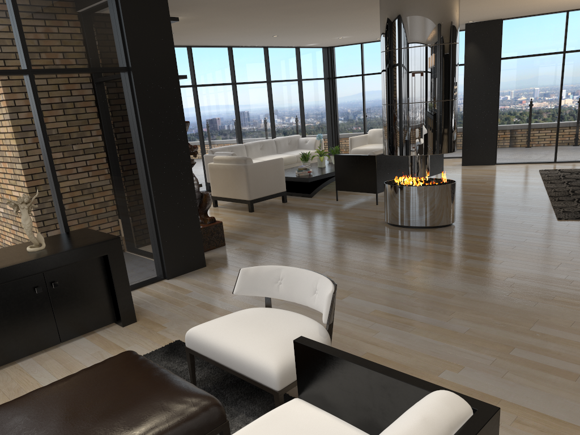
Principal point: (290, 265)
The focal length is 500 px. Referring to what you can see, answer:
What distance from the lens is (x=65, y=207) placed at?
4373 millimetres

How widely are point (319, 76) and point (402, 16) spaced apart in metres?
6.76

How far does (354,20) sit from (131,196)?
16.9 feet

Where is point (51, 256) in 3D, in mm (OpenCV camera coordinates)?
(-1711, -61, 3592)

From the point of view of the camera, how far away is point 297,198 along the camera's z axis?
8672 mm

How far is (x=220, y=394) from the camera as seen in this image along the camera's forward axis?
9.84 ft

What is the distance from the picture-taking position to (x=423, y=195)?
19.7ft

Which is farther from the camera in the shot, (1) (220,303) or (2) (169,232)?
(2) (169,232)

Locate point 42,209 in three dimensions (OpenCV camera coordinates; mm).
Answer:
(-2101, -471, 4239)

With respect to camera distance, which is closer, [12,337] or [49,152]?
[12,337]

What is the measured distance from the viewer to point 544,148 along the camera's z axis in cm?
993

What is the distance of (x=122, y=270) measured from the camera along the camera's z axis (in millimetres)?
3999

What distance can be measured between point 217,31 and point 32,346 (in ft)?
19.6

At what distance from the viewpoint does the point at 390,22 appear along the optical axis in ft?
18.4

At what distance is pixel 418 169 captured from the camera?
6090 mm

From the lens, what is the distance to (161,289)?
4.89 metres

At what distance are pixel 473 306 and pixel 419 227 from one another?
2415mm

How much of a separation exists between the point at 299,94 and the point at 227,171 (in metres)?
4.56

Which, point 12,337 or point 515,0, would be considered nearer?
point 12,337

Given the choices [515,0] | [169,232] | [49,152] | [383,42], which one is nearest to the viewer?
[49,152]

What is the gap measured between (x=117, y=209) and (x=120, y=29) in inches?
62.7

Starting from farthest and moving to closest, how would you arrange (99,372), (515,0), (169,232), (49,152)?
(515,0)
(169,232)
(49,152)
(99,372)

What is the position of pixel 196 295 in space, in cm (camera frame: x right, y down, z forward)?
(-87, 28, 464)
